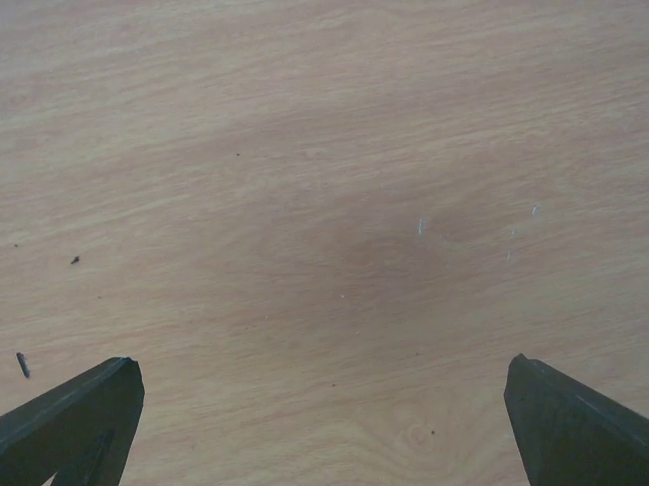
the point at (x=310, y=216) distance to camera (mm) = 247
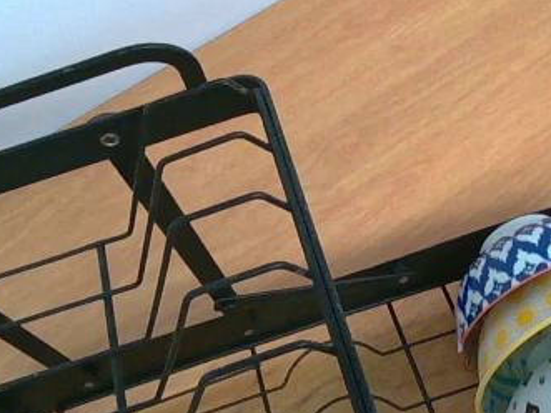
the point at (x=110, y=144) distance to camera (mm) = 224
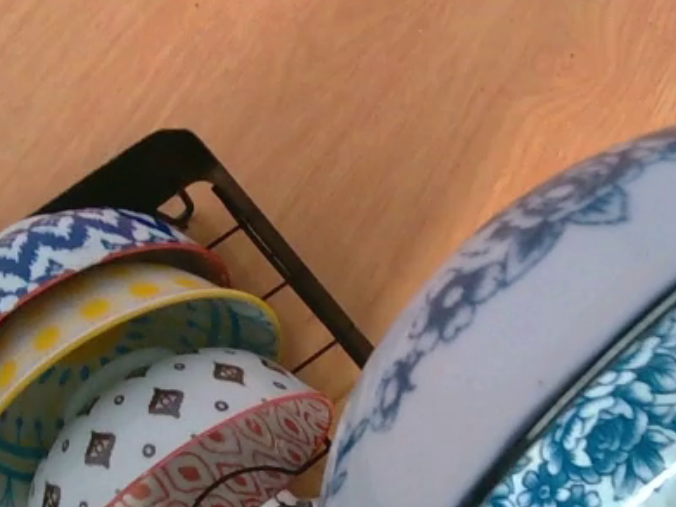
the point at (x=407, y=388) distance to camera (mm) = 71
